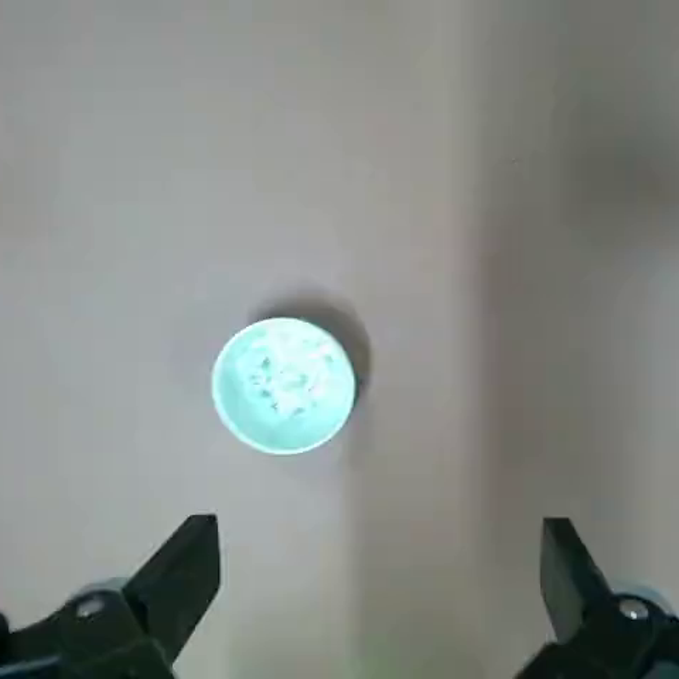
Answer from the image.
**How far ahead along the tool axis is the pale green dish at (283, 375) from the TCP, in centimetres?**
41.2

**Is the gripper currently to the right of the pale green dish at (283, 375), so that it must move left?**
Yep

